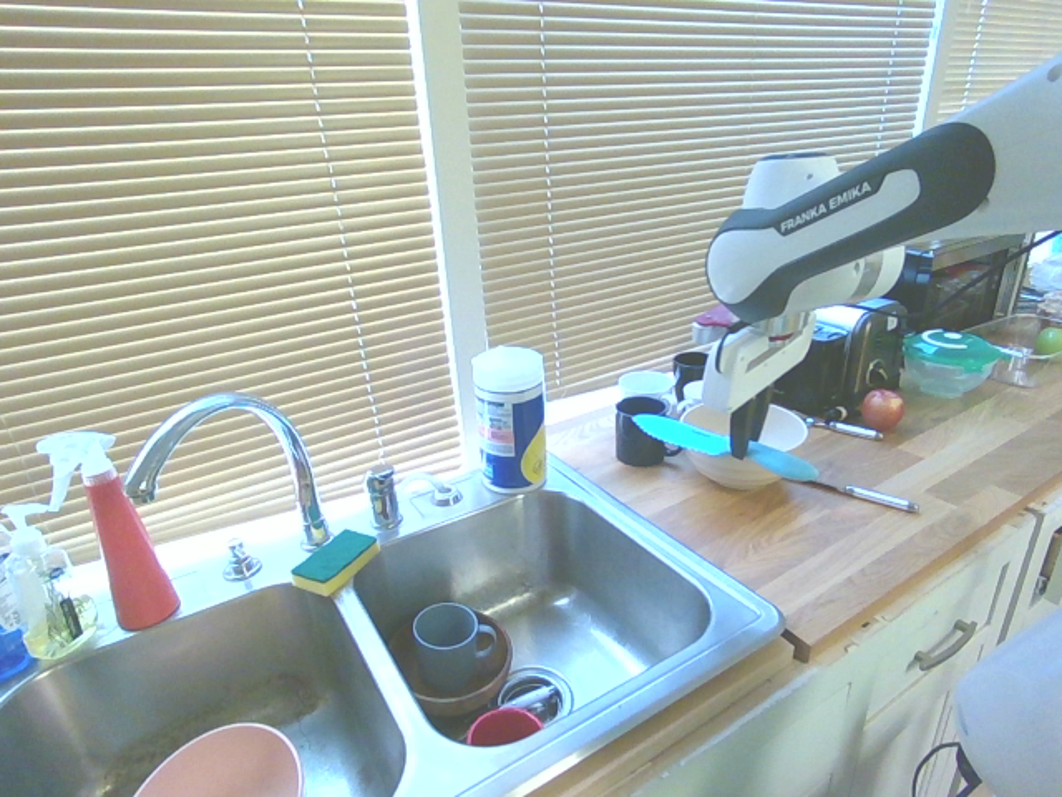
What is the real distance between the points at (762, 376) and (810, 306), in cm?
17.1
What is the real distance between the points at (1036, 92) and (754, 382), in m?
0.386
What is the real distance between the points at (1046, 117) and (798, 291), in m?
0.198
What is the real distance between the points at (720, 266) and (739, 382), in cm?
17.5
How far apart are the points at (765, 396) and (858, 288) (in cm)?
22.3
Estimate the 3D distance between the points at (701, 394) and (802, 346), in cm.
17.8
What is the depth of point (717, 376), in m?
0.680
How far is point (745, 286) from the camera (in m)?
0.554
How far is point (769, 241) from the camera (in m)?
0.528
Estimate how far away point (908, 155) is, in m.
0.424
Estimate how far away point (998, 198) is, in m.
0.398
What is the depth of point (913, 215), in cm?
42.7
